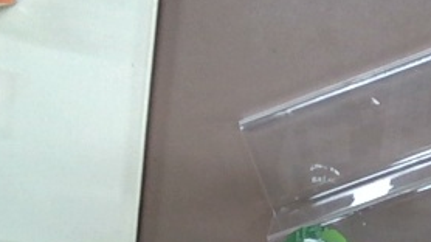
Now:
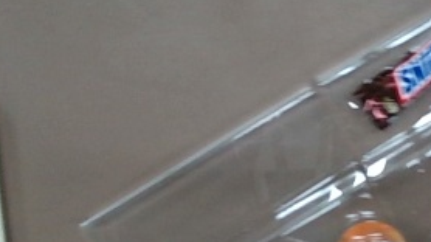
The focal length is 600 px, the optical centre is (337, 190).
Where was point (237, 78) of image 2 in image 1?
out of view
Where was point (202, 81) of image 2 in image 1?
out of view
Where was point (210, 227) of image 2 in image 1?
[370, 152]
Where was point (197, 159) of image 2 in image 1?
[374, 75]
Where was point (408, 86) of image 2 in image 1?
out of view
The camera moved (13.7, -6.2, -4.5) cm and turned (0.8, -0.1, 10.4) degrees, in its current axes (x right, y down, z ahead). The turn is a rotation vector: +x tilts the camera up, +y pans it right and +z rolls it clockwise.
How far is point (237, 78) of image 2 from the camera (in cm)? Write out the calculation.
Same point in image 1: out of view, so can't triangulate
Depth: about 51.5 cm
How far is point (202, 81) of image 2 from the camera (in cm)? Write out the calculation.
Same point in image 1: out of view, so can't triangulate
Depth: about 51.5 cm
